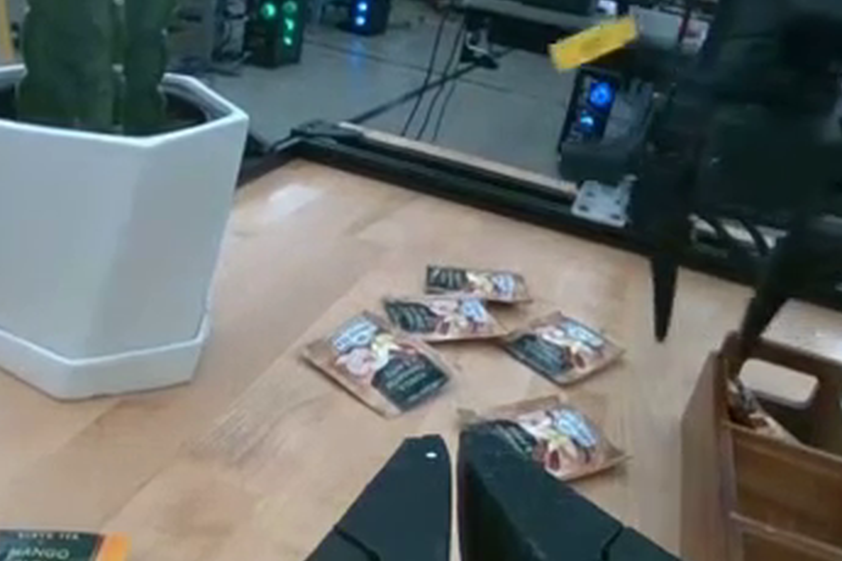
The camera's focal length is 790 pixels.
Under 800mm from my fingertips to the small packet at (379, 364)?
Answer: yes
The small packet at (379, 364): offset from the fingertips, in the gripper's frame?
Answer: 8mm to the left, then 134mm down, then 339mm forward
